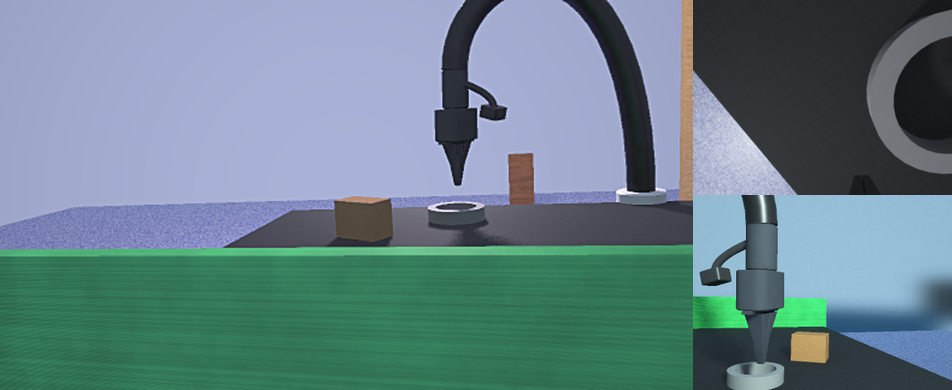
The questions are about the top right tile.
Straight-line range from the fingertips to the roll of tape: 6.3 cm.
